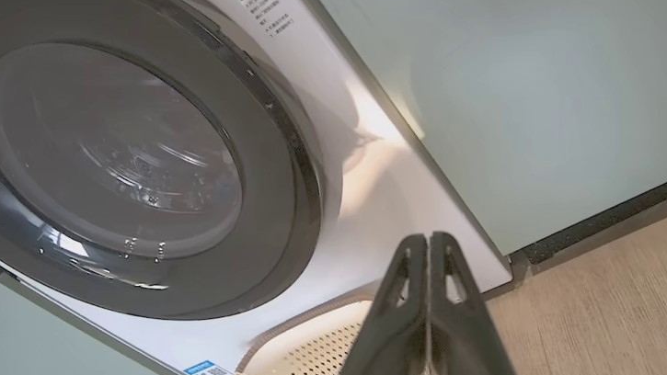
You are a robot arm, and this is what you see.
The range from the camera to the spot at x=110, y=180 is 63 cm.
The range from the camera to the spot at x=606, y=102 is 45 cm.
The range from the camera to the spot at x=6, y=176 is 62 cm.
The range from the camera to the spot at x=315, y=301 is 69 cm.
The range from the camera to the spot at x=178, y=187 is 61 cm.
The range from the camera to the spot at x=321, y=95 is 48 cm.
